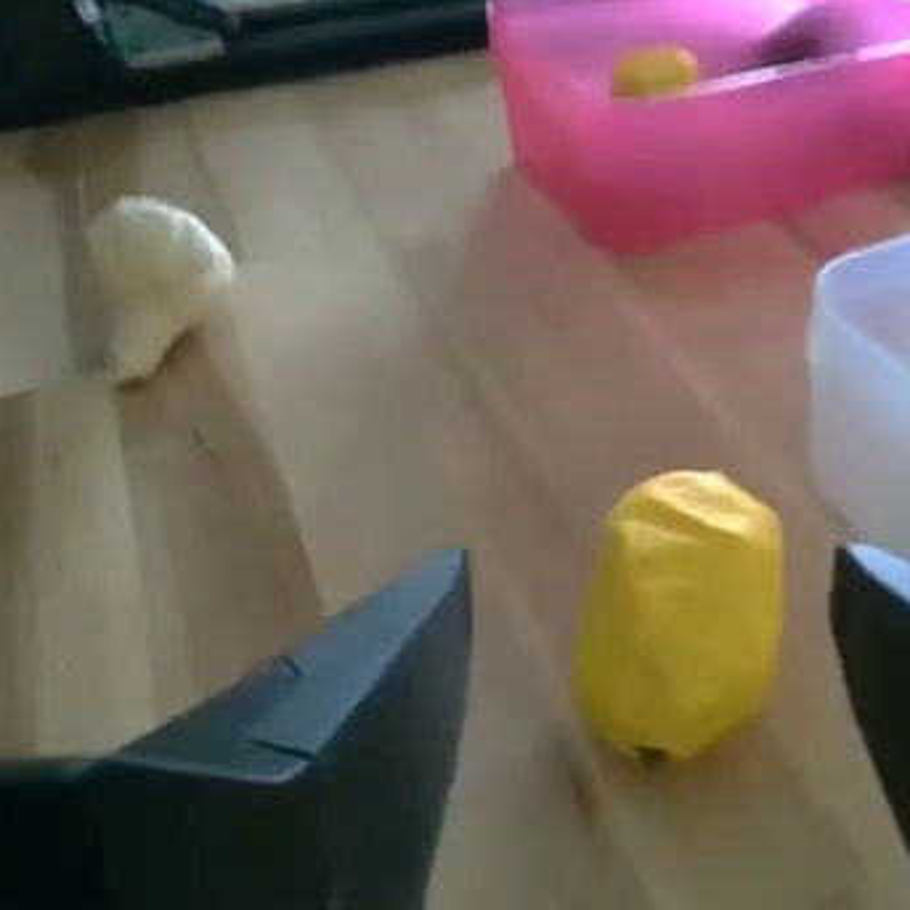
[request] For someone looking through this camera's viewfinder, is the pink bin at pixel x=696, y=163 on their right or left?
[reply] right
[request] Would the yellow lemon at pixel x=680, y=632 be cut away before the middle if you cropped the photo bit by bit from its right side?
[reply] yes
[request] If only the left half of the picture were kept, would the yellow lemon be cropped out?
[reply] yes
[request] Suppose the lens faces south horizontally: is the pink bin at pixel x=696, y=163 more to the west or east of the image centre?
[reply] west
